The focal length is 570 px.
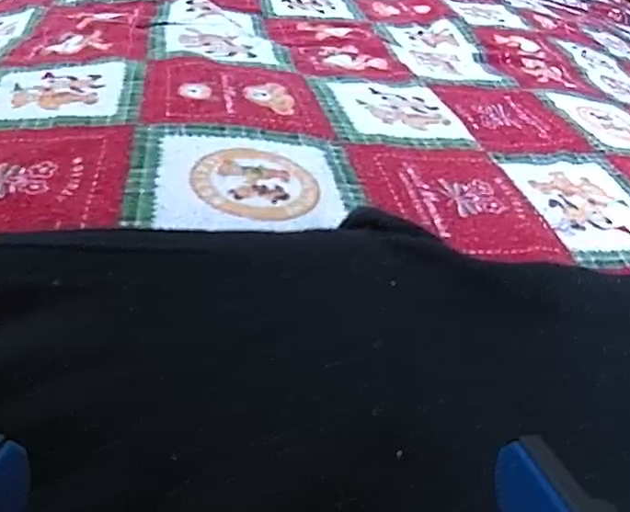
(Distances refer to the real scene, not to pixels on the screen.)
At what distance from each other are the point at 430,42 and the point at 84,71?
11.23 inches

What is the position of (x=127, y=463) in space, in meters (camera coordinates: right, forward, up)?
(-0.042, 0.116, -0.047)

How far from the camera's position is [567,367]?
0.508ft

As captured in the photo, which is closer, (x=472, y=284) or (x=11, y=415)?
(x=11, y=415)

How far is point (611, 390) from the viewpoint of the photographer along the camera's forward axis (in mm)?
152

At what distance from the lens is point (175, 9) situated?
16.32 inches

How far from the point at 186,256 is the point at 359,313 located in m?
0.049

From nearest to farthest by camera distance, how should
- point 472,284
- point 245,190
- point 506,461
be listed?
point 506,461, point 472,284, point 245,190

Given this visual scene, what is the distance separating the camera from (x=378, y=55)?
403 millimetres

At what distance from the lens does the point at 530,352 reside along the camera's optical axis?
0.156 metres

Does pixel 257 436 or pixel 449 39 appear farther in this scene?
pixel 449 39

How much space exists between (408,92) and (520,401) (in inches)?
9.65

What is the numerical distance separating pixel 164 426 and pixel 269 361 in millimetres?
31

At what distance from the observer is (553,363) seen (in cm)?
15.5

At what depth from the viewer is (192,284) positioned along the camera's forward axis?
0.472ft

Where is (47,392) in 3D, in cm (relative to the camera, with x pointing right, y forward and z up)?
(-6.3, 11.9, -3.2)

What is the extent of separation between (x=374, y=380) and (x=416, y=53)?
341 millimetres

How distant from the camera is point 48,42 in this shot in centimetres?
33.3

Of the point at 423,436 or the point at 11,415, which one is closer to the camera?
the point at 11,415

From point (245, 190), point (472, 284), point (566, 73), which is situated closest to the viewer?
point (472, 284)

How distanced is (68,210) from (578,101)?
0.361 metres

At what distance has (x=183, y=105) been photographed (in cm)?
26.7

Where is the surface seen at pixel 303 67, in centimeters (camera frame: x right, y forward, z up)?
(-0.6, 35.2, 12.3)
